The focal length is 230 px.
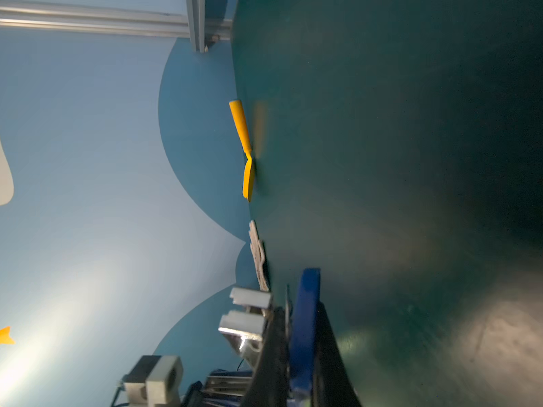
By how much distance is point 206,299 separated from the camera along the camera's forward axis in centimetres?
75.4

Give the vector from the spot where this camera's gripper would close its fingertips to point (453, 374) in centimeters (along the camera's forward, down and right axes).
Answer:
(1.0, 3.2, 7.9)

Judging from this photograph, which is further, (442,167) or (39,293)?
(39,293)

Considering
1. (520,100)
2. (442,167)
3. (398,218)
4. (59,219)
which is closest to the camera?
(520,100)

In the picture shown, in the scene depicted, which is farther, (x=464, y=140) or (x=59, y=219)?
(x=59, y=219)

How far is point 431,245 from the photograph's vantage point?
0.105m

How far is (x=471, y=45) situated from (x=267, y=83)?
0.275 meters

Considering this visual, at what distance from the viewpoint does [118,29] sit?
0.525 m

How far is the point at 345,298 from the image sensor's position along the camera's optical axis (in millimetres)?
198

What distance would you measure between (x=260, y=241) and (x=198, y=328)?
0.417 m

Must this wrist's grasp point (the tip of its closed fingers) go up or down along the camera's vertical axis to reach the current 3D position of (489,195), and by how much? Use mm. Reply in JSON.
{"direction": "up", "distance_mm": 46}

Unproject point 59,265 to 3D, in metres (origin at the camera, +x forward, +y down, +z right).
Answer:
(0.631, 0.141, -0.520)

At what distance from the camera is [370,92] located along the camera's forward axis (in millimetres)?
125

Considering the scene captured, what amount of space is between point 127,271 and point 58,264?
0.147 m

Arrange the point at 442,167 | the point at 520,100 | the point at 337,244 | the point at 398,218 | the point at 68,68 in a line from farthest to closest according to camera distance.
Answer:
the point at 68,68
the point at 337,244
the point at 398,218
the point at 442,167
the point at 520,100

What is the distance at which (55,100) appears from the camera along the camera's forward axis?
0.543 meters

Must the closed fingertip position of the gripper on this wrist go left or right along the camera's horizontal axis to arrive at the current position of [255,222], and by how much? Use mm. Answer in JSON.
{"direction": "left", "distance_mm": 46}

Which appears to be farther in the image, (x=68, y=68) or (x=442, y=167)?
(x=68, y=68)

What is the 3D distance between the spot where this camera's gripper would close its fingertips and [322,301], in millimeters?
169

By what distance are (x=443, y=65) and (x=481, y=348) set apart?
0.110 metres

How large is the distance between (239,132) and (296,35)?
0.292 meters

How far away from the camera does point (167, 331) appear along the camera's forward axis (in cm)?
74.6

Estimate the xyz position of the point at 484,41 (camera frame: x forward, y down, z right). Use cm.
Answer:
(6.9, -5.2, 7.3)

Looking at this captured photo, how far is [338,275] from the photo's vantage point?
0.665 ft

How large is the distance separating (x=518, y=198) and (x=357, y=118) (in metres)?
0.092

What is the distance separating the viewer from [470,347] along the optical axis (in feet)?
0.314

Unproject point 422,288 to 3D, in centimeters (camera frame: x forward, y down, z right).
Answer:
(11.5, 4.1, 7.9)
